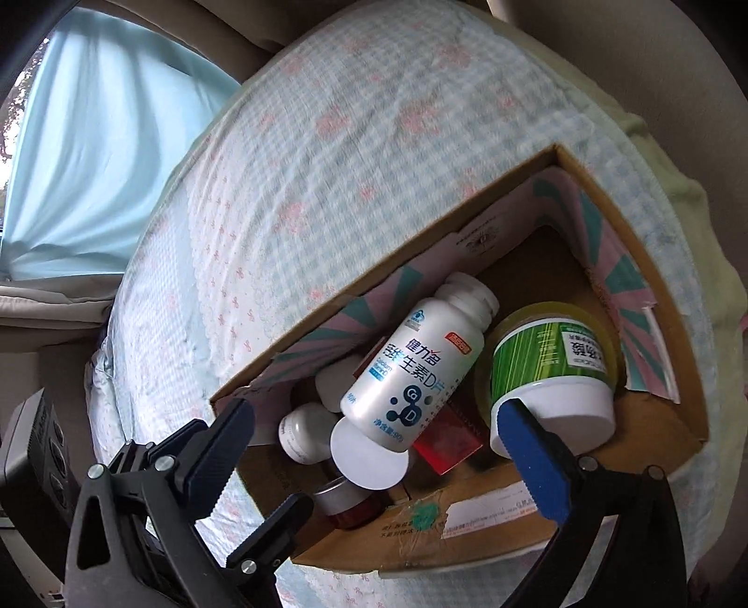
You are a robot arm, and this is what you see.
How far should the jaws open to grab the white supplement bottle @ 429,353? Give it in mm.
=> 46
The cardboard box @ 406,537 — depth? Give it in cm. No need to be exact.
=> 16
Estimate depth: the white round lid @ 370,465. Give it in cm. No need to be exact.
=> 20
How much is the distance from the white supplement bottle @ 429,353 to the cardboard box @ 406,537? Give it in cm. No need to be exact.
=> 14
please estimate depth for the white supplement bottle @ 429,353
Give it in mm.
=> 146
